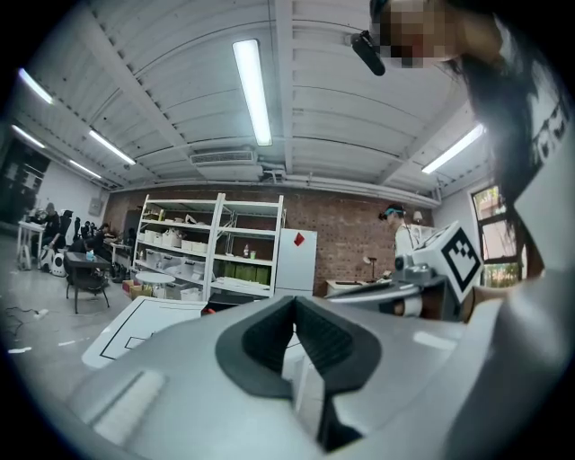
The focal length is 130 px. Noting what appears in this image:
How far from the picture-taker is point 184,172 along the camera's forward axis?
9.470ft

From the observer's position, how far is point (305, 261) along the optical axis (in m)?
1.874

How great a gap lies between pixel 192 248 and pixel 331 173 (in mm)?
2960

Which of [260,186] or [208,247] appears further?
[260,186]

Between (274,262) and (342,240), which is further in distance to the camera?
(342,240)

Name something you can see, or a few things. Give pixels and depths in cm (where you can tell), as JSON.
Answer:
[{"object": "desk", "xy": [136, 325]}, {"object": "screwdriver", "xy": [207, 311], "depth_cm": 57.1}, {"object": "box", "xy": [236, 302], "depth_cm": 66.7}]

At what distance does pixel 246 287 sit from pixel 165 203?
7.830ft

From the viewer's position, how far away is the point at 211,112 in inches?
55.61

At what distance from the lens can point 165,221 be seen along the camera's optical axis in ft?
6.612

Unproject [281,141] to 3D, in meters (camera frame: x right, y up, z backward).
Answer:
(-0.144, 1.459, -1.997)

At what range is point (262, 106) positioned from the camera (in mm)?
1070

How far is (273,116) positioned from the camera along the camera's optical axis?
1.557 m

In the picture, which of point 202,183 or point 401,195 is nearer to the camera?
point 401,195

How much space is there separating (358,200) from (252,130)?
2423 mm

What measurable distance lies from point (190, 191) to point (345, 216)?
3.629 m

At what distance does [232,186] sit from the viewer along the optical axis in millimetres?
2817

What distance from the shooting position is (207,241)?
8.376 feet

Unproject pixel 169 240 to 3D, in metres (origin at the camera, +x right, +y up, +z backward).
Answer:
(-2.147, -0.184, -1.933)
